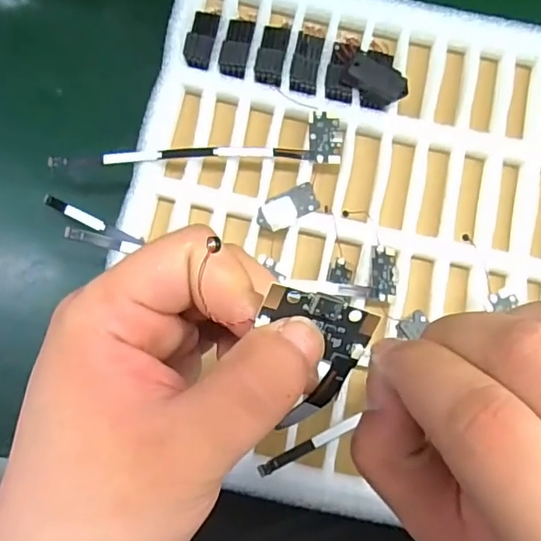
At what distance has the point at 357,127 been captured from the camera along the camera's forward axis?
0.360 m

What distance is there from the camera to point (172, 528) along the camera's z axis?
0.479 ft

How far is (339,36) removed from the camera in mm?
388

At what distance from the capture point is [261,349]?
0.477 ft

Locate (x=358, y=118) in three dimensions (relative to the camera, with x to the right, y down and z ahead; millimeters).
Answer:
(60, -103, 359)

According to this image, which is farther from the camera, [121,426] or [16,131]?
[16,131]

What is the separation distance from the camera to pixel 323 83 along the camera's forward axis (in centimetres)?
36.0

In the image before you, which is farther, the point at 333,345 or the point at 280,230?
the point at 280,230

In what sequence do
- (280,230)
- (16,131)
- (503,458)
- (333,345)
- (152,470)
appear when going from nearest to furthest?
1. (503,458)
2. (152,470)
3. (333,345)
4. (280,230)
5. (16,131)

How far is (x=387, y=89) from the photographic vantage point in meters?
0.343

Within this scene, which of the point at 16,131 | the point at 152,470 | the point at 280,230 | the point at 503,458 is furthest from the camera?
the point at 16,131

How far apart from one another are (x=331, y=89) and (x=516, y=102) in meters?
0.138

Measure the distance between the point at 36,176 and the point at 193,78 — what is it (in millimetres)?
147

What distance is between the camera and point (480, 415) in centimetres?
12.0

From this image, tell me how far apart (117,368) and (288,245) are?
0.203 m

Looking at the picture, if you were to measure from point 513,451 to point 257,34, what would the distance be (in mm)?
326

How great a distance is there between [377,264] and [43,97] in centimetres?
29.0

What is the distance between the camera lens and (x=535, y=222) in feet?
1.197

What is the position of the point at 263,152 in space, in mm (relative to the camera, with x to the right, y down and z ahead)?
(-4, -77, 347)

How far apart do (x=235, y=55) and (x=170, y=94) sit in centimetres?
5.2

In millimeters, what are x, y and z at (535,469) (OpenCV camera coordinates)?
(58, 43, 116)

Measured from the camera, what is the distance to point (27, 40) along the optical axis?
42.3 cm

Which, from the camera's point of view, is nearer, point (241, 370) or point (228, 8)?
point (241, 370)
